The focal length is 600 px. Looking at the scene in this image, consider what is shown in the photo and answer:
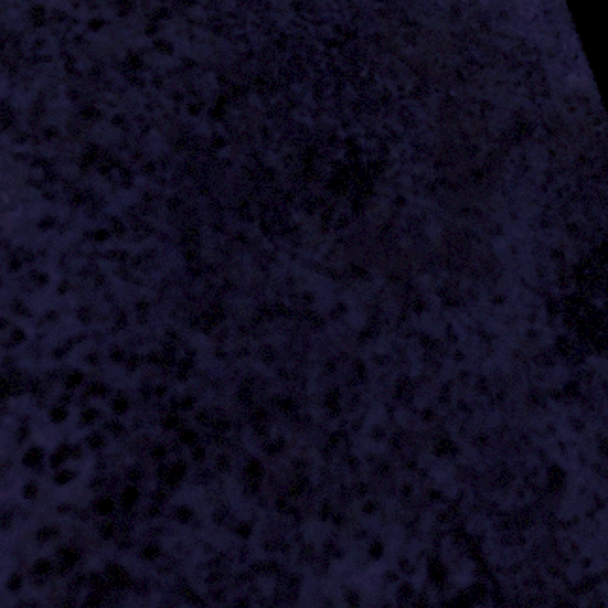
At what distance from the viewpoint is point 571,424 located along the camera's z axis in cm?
44

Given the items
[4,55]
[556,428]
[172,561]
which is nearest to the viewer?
[172,561]

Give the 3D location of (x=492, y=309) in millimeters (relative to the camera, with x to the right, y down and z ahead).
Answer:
(139, 1, 445)

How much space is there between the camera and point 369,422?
1.31ft

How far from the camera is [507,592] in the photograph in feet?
1.31

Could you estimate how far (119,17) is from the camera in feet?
1.36

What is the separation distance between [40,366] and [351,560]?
21 centimetres

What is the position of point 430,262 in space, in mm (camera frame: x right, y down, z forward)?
(93, -33, 439)

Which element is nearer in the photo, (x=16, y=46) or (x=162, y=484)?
(x=162, y=484)

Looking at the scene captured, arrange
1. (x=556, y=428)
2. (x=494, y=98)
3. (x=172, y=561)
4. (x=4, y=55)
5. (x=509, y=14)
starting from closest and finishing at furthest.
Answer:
(x=172, y=561) → (x=4, y=55) → (x=556, y=428) → (x=494, y=98) → (x=509, y=14)

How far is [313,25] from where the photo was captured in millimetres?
461

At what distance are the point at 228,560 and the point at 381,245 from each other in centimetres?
21

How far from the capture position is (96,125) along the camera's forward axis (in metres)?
0.39

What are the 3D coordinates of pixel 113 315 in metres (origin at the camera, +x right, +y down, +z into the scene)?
(-0.11, 0.00, 0.37)

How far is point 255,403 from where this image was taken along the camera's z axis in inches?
15.0

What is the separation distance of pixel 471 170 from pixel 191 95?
23cm

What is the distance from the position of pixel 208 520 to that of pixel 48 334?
14 centimetres

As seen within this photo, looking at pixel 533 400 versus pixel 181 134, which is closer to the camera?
pixel 181 134

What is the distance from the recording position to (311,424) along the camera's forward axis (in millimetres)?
389

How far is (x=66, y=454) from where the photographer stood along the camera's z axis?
35cm

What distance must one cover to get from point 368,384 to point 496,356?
10cm

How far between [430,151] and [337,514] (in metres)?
0.27

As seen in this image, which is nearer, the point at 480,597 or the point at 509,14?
the point at 480,597
